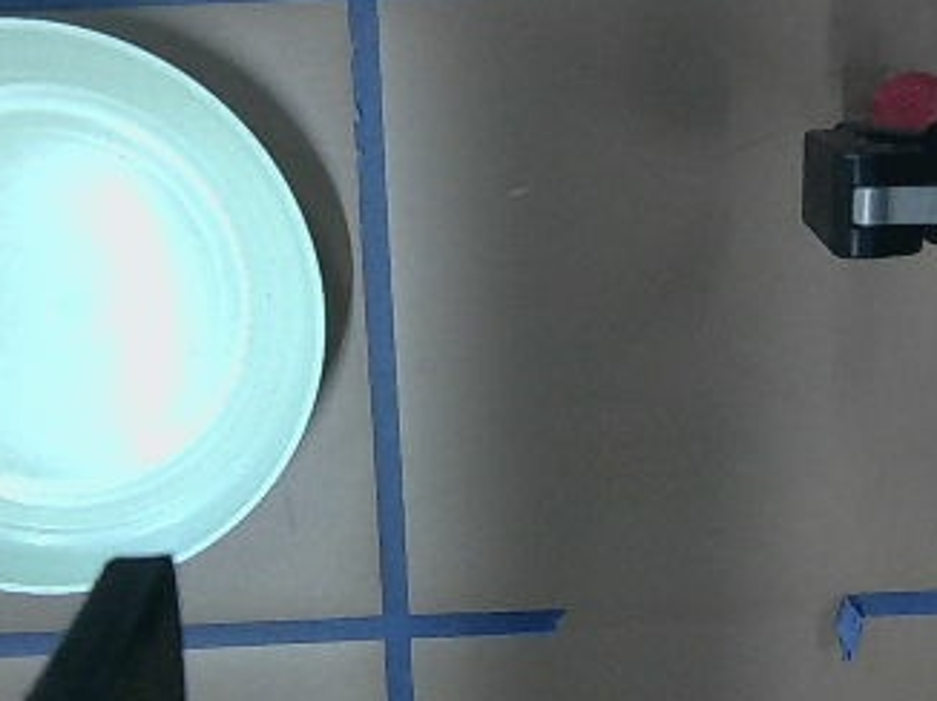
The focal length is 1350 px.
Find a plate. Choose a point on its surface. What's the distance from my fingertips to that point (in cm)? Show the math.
Where the fingertips would meet: at (579, 590), depth ~ 15.9 cm
Plate: at (30, 300), depth ~ 47.0 cm
Ahead = object depth - fingertip depth = 47.0 - 15.9 = 31.1 cm
Right of the fingertips ~ -16.9 cm
Down from the fingertips ~ -2.6 cm
Total distance = sqrt(ahead**2 + right**2 + down**2) = sqrt(31.1**2 + (-16.9)**2 + (-2.6)**2) = 35.5 cm
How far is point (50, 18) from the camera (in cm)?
45.2
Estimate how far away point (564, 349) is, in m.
0.482
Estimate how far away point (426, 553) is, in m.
0.500
